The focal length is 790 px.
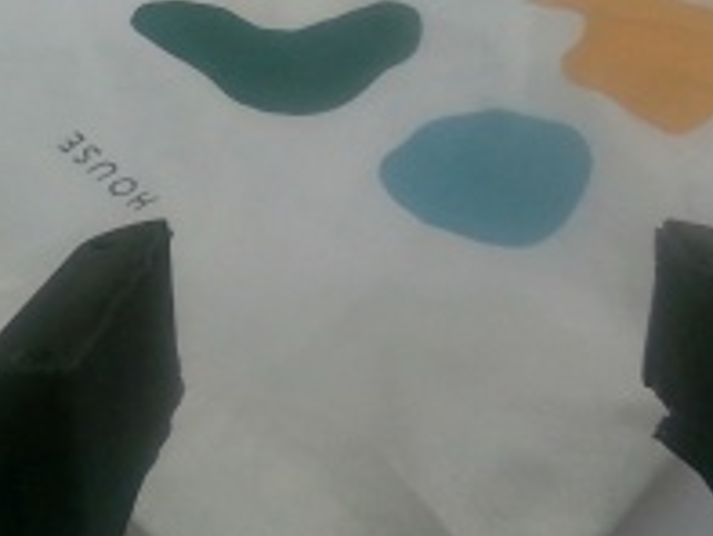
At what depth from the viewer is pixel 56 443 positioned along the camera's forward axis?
0.231ft

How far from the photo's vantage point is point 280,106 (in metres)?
0.287

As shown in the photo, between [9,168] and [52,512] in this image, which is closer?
[52,512]

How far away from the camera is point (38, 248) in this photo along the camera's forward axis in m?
0.241

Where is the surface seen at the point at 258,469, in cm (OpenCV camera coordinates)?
(-1.7, 3.5, 13.9)

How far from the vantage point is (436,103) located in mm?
282

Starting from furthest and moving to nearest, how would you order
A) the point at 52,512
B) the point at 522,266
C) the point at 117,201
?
the point at 117,201
the point at 522,266
the point at 52,512

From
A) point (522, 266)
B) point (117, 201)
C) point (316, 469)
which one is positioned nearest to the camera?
point (316, 469)

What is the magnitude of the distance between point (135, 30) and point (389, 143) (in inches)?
5.05

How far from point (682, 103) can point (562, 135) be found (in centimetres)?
4.3

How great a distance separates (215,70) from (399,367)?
16.4cm

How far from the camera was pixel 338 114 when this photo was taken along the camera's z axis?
11.18 inches

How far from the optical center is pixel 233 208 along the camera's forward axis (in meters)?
0.251

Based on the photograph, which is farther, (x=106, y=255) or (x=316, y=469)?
(x=316, y=469)

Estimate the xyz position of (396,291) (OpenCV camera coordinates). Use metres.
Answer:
(0.011, 0.006, 0.220)

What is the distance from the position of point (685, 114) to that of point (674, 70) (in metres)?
0.025

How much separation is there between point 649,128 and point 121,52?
0.202 metres

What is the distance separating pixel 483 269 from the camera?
22.2 centimetres

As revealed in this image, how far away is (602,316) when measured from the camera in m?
0.203

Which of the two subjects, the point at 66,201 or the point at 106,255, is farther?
the point at 66,201

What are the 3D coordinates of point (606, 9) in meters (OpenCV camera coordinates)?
(0.097, -0.101, 0.303)

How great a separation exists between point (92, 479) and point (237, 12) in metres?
0.295

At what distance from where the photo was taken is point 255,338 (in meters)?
0.212
